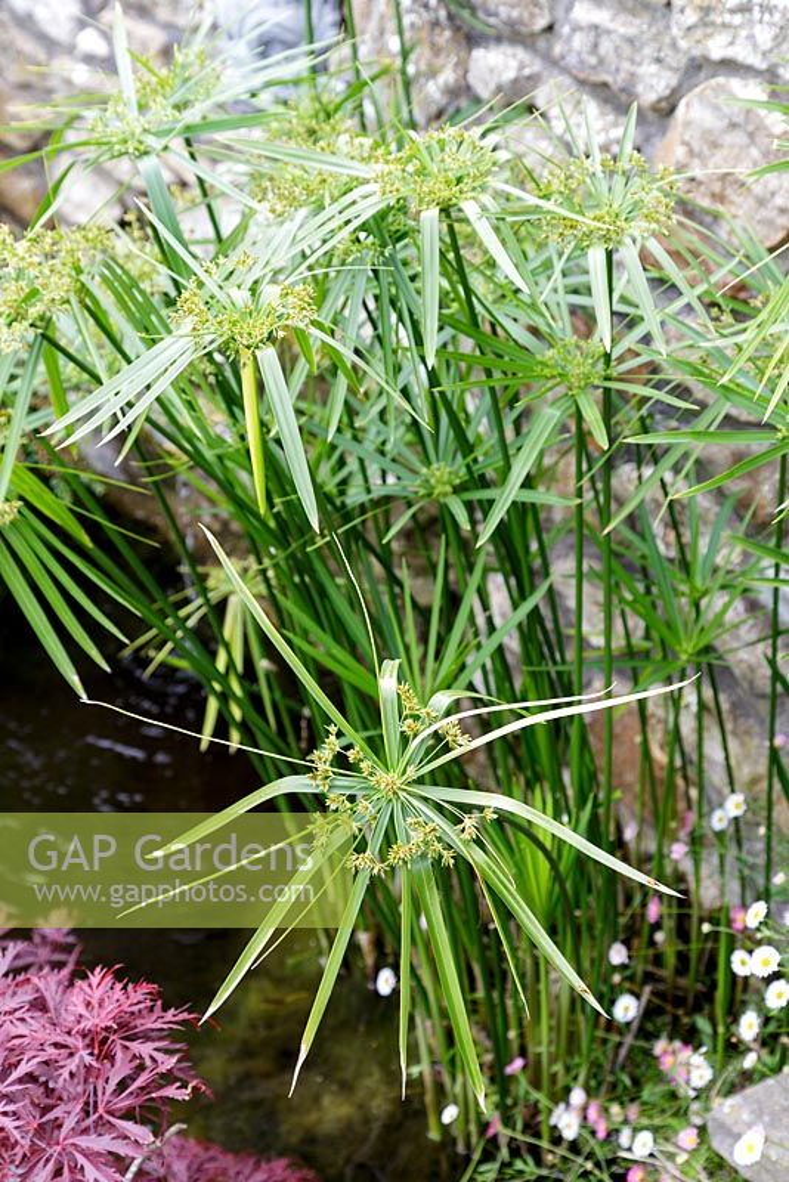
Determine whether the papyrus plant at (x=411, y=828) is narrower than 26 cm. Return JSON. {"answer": false}
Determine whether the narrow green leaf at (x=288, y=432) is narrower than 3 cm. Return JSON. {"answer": true}
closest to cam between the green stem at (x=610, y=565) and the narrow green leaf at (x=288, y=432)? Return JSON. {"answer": "narrow green leaf"}
